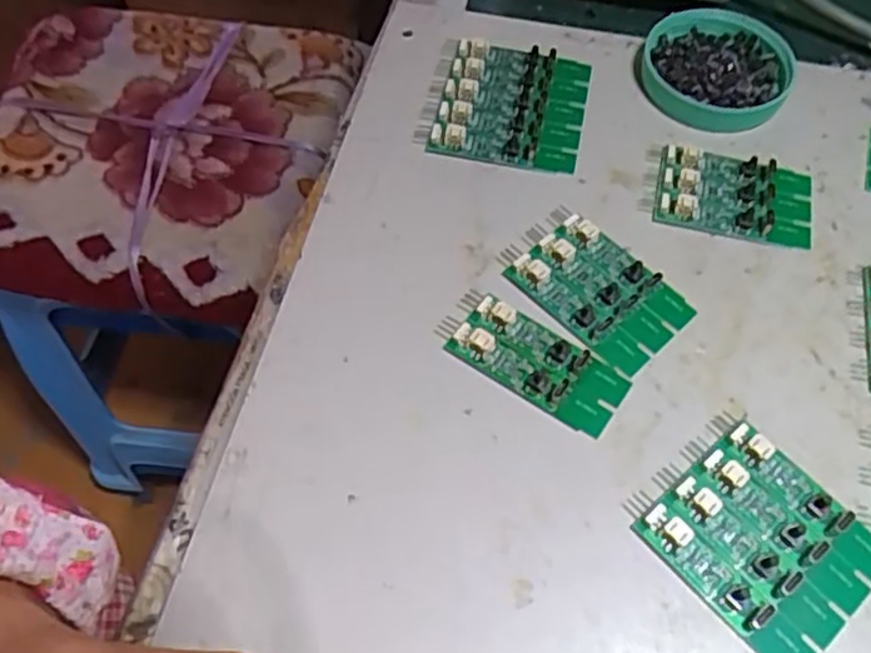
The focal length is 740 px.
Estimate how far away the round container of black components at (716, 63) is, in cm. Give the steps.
Opposite edges: (637, 70), (795, 70)
Physical size ~ 7.2 cm
Size in pixels = 795 - 637 = 158 px
Distance = focal length * physical size / size in pixels = 740 * 7.2 / 158 = 33.7 cm
